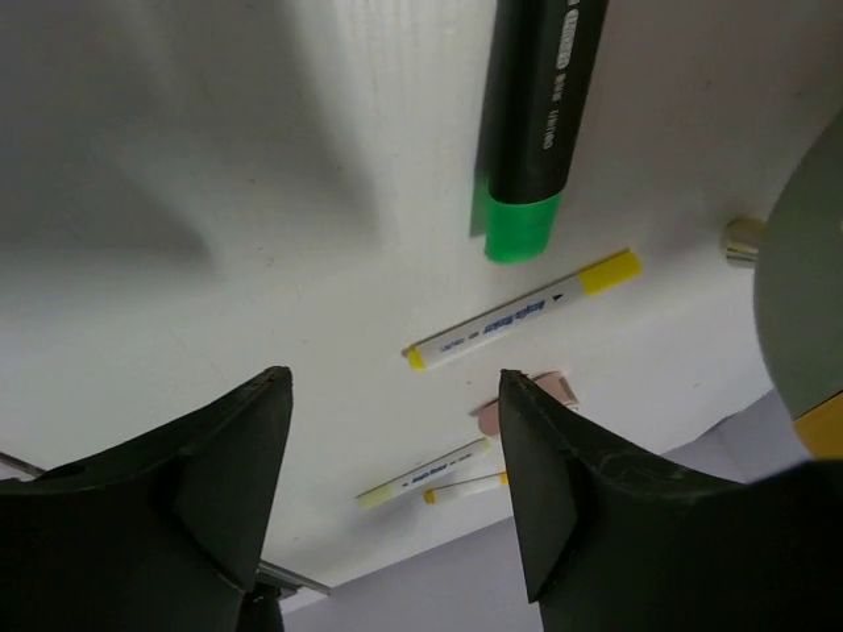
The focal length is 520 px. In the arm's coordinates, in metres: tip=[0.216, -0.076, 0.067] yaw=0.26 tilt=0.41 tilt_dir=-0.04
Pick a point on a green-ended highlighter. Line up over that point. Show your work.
Green-ended highlighter: at (557, 32)
Where the gripper would land: (335, 242)
Offset right in the image ≈ 0.061 m
Offset up in the image ≈ 0.067 m
Image right, in the arm's axes = (cos(yaw), sin(yaw)) = (cos(0.26), sin(0.26)) = (0.966, 0.257)
Image up, in the arm's axes = (-sin(yaw), cos(yaw)) = (-0.257, 0.966)
Move = offset right × image right + offset up × image up = 0.061 × (0.966, 0.257) + 0.067 × (-0.257, 0.966) = (0.042, 0.080) m
Target = tip + move = (0.216, -0.076) + (0.042, 0.080) = (0.258, 0.004) m
Distance to move = √(0.042² + 0.080²) = 0.090 m
Lined up before moving (within 0.02 m)? 0.090 ≥ 0.02, so no
